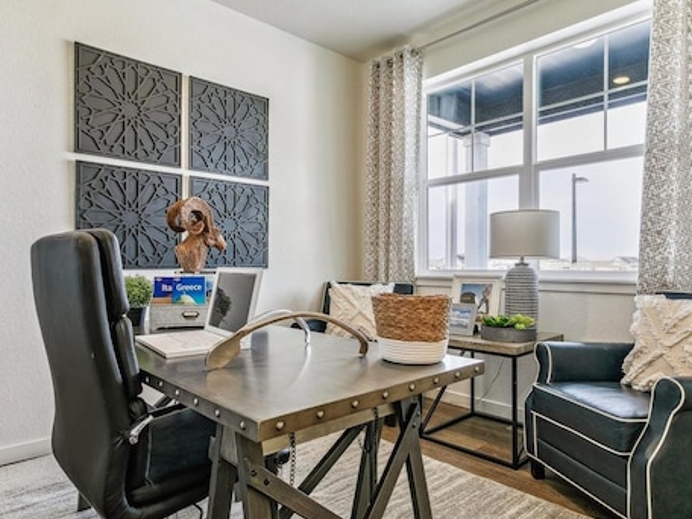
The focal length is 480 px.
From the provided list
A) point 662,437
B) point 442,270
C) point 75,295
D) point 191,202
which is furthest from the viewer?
point 442,270

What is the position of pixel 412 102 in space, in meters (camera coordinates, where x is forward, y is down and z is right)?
(3.67, -1.18, 0.50)

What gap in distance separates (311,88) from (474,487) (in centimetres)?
306

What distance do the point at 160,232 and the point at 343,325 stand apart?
2069 millimetres

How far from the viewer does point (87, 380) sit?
1.14 m

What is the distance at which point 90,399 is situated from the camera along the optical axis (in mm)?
1150

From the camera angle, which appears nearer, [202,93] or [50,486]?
[50,486]

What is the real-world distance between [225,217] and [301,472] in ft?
5.76

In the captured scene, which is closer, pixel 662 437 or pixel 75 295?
pixel 75 295

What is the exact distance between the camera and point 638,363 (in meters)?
2.17

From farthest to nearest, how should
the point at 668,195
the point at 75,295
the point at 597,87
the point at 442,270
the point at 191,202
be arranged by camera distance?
the point at 442,270
the point at 597,87
the point at 668,195
the point at 191,202
the point at 75,295

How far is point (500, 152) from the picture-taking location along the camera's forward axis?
11.2ft

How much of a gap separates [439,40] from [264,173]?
5.28 feet

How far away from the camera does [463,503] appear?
2.03m

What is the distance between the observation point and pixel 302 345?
5.06 ft

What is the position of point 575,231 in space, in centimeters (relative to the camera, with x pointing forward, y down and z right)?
(299, -17, 142)

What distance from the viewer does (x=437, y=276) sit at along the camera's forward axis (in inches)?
142

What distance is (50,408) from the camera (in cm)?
258

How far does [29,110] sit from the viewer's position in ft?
8.35

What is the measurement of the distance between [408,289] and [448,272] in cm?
40

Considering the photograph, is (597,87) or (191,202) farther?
(597,87)

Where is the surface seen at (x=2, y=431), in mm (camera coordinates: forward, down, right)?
(2437, 873, -1741)

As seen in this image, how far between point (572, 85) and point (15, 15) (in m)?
3.18
